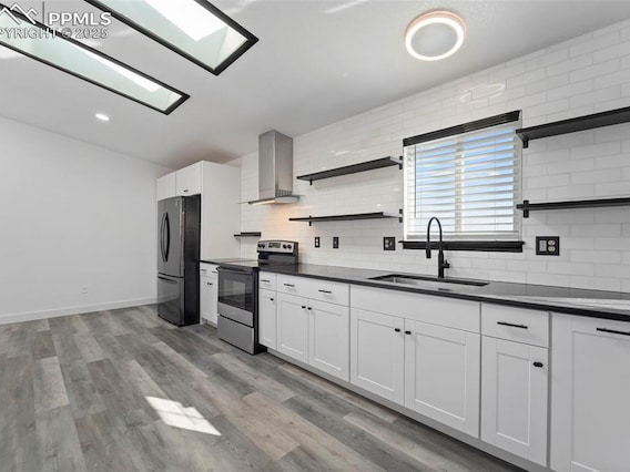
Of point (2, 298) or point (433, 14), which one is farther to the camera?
point (2, 298)

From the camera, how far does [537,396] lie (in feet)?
4.66

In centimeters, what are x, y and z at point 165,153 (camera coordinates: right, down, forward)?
(-243, -135, 503)

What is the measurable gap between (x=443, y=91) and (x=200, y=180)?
3285 millimetres

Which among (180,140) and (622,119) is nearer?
(622,119)

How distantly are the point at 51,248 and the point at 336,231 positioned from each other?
445 cm

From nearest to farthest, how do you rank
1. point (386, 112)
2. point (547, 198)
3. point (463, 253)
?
point (547, 198), point (463, 253), point (386, 112)

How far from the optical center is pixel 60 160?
4.78 meters

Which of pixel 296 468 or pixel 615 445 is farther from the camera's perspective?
pixel 296 468

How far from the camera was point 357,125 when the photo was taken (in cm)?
310

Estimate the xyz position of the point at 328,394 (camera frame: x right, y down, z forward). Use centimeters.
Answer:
(11, 123, 233)

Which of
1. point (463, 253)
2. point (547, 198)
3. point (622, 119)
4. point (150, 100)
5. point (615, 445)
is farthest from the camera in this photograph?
point (150, 100)

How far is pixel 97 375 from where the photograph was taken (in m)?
2.76

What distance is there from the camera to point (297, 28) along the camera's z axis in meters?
2.14

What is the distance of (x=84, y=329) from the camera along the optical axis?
4095 millimetres

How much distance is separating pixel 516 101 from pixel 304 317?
7.62 ft

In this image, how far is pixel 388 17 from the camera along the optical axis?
1.89m

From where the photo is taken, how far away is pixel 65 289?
190 inches

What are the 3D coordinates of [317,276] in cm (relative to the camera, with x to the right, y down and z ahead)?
(3, 33, 249)

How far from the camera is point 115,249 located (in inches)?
206

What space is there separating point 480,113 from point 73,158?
5691mm

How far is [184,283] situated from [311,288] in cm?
240

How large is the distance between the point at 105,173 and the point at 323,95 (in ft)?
13.9
